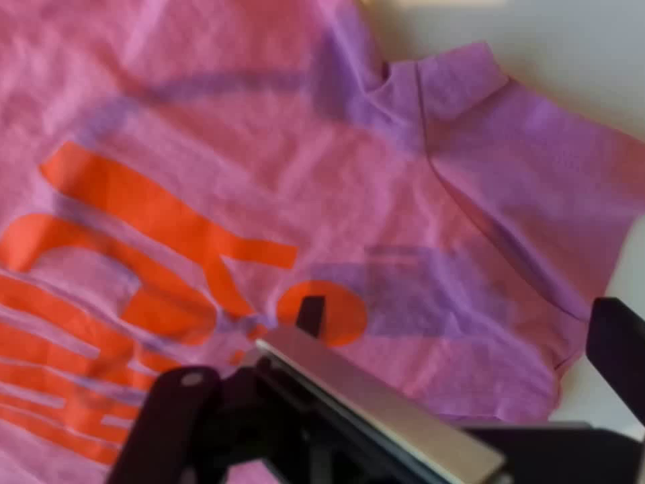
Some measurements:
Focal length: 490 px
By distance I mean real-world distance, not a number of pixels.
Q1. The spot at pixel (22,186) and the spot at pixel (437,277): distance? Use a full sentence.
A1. As the crow flies, the spot at pixel (22,186) to the spot at pixel (437,277) is 17.6 centimeters.

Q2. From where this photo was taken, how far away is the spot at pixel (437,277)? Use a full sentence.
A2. The spot at pixel (437,277) appears at a camera distance of 20.6 centimeters.

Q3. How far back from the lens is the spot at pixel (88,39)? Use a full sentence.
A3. The distance from the camera to the spot at pixel (88,39) comes out to 19.1 centimeters.

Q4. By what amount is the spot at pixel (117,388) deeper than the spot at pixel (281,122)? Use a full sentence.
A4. From the viewpoint, the spot at pixel (117,388) is farther than the spot at pixel (281,122) by approximately 6.3 centimeters.

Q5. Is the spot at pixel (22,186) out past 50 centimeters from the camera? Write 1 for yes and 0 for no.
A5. 0

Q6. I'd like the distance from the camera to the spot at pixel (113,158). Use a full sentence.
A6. The spot at pixel (113,158) lies at roughly 20.8 centimeters from the camera.

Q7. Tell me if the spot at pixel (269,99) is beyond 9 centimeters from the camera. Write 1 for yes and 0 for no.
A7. 1

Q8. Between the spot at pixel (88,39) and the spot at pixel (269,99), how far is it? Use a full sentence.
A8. The distance from the spot at pixel (269,99) to the spot at pixel (88,39) is 6.8 centimeters.

